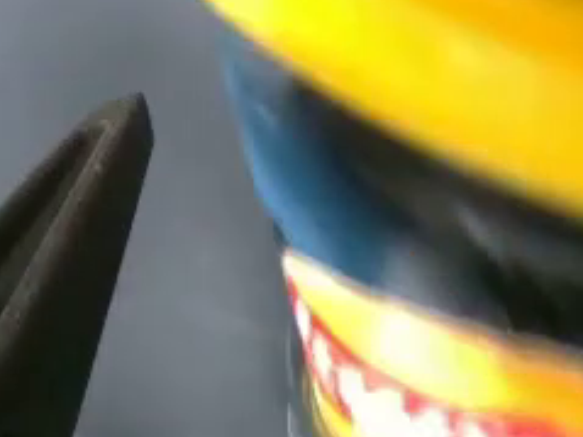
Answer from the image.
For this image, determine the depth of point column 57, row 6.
About 33.7 centimetres
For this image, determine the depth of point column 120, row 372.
About 25.8 centimetres
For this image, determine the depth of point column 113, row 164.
About 11.0 centimetres
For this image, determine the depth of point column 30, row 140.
About 30.3 centimetres
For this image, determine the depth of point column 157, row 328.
About 26.6 centimetres
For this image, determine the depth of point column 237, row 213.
About 28.5 centimetres
